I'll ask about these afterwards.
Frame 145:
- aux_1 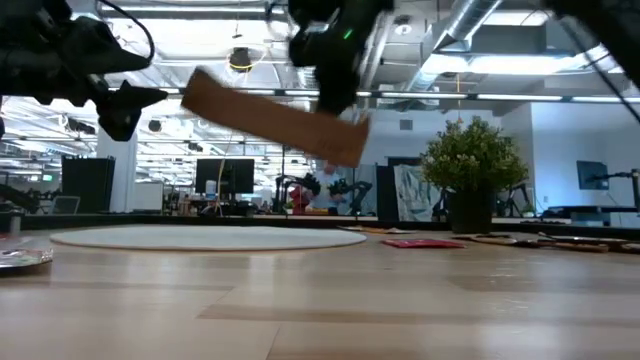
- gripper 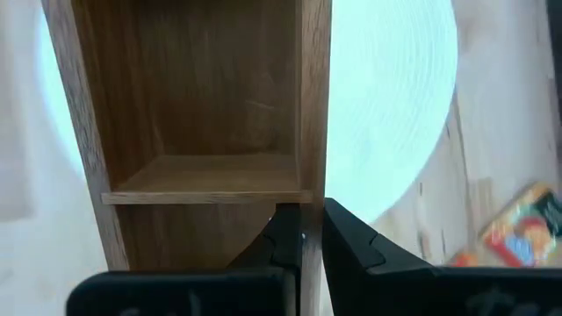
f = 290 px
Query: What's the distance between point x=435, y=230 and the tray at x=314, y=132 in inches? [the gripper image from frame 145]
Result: 9.0 inches
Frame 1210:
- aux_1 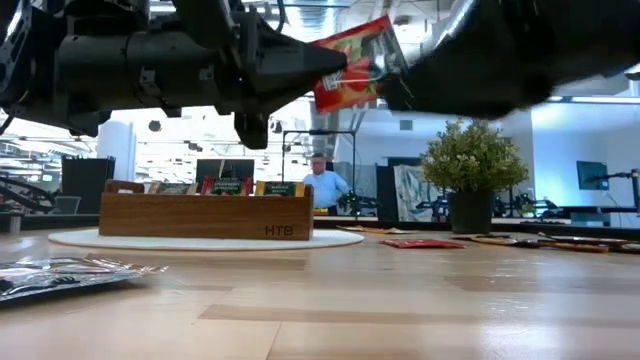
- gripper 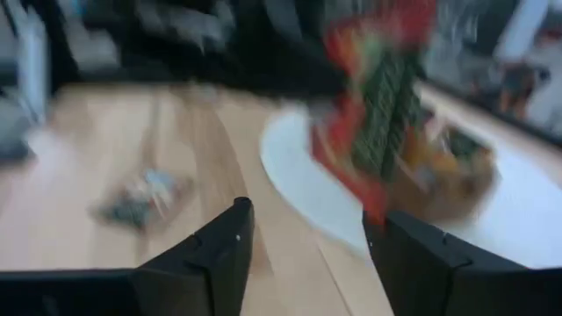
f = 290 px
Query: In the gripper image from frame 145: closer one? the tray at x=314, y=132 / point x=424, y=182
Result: The tray at x=314, y=132
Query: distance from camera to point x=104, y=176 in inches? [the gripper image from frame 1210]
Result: 11.3 inches
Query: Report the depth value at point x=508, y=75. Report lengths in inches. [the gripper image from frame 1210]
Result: 89.0 inches
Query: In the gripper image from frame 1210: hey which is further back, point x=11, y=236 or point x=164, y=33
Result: Point x=11, y=236
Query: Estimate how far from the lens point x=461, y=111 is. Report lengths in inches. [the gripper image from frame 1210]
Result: 21.5 inches
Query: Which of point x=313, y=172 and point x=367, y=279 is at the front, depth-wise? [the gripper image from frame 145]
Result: Point x=367, y=279
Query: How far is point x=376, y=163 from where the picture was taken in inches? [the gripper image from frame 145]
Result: 10.1 inches
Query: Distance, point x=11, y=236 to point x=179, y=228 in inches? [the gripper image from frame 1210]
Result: 4.9 inches
